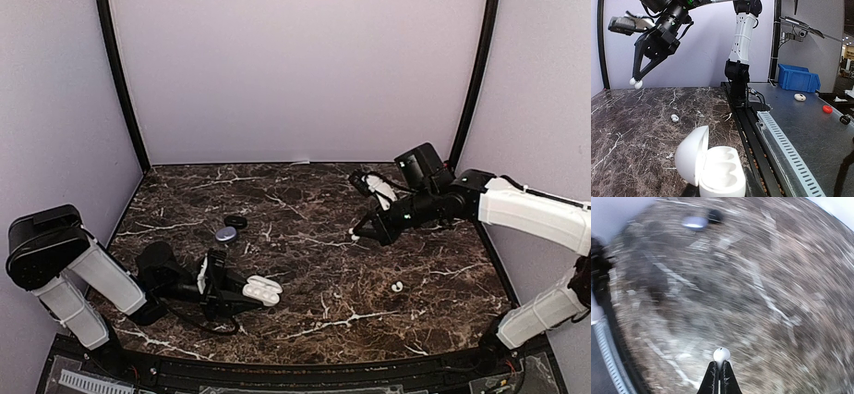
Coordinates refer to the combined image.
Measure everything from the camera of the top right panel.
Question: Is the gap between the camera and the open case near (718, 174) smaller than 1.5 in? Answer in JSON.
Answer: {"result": false}

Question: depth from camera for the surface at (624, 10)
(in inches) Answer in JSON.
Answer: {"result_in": 21.7}

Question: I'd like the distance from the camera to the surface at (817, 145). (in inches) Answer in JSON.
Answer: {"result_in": 11.9}

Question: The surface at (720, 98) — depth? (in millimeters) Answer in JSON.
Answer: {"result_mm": 576}

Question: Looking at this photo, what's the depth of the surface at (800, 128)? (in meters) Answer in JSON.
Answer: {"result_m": 0.379}

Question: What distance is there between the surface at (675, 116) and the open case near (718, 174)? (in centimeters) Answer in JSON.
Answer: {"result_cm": 37.7}

